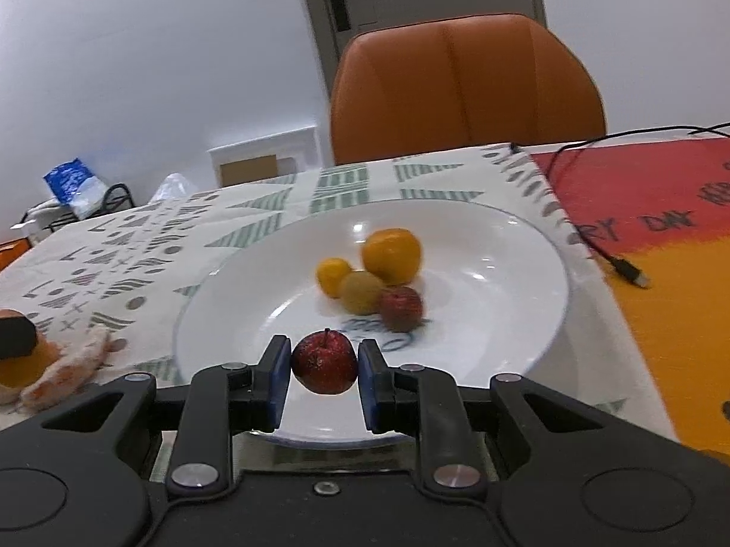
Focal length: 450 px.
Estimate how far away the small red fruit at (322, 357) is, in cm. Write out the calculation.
True size ≈ 1.9 cm
Edge pixels: (315, 332), (333, 395)
Size in pixels = √((333 − 315)² + (395 − 332)²) = 66 px
Depth = focal length × true size / size in pixels = 450 × 1.9 / 66 = 13.0 cm
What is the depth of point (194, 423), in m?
0.070
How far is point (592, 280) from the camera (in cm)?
21.4
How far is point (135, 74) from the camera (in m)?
1.693
